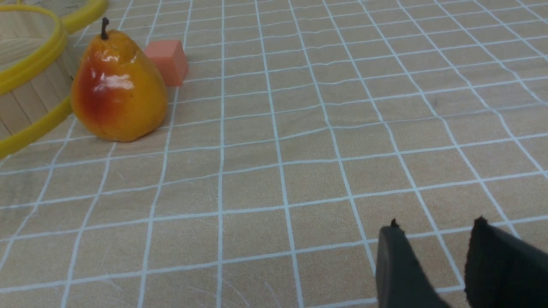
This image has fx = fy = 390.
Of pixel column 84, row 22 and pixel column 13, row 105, pixel column 13, row 105 is higher.
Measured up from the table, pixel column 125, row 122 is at 0.03 m.
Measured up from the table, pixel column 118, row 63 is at 0.07 m.
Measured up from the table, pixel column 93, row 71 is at 0.07 m.
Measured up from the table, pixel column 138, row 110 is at 0.03 m.
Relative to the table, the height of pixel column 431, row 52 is 0.00 m.
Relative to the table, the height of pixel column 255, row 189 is 0.00 m.
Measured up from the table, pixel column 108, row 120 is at 0.03 m.
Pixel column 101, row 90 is 0.06 m above the table.
